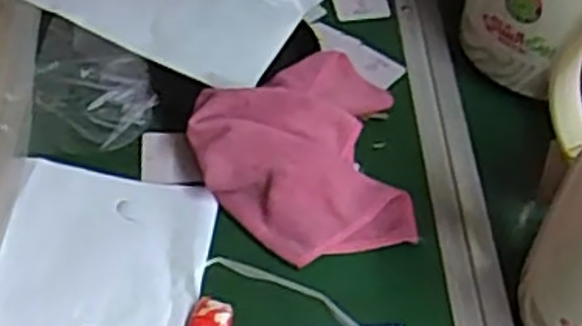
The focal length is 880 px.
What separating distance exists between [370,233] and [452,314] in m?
0.087

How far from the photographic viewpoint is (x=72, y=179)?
0.664 metres

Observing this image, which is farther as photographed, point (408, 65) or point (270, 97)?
point (408, 65)

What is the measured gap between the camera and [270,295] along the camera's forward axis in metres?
0.606

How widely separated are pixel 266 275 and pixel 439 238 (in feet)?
0.426

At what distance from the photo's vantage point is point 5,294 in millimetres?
576

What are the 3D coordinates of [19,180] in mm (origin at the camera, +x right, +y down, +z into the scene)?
(-201, 13, 653)

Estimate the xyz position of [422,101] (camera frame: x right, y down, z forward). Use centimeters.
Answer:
(11.4, -5.3, 75.6)

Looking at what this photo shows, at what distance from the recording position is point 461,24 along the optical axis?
0.791 meters

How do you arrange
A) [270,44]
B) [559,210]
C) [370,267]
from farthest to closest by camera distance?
[270,44]
[370,267]
[559,210]

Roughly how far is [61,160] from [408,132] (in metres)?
0.279

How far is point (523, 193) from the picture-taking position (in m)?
0.658

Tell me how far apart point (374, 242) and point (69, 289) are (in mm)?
217

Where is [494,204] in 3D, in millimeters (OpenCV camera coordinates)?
(157, 32, 672)

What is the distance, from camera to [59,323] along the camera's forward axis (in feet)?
1.873

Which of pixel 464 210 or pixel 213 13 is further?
pixel 213 13

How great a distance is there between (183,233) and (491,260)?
0.223 meters

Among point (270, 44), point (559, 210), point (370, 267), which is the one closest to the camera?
point (559, 210)

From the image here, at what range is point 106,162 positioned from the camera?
0.677 m

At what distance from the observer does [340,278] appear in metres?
0.617

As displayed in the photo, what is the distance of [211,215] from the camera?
2.135ft

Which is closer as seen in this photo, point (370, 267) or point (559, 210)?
point (559, 210)

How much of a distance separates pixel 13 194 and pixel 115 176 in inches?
2.97
